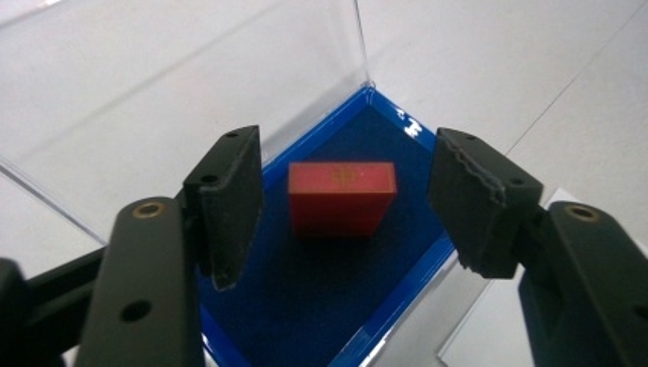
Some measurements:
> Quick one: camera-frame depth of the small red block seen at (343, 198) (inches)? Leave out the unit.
3.9
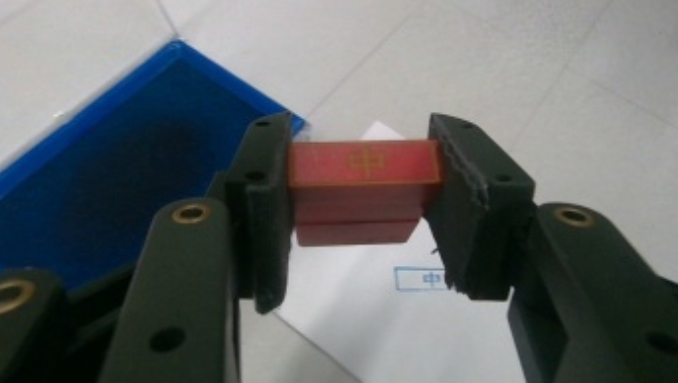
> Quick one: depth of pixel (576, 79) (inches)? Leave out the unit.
9.7
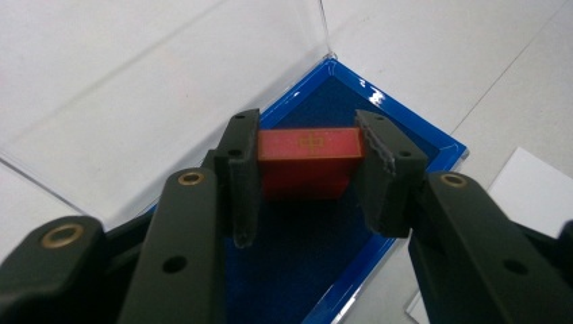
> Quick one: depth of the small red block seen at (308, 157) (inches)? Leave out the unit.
3.8
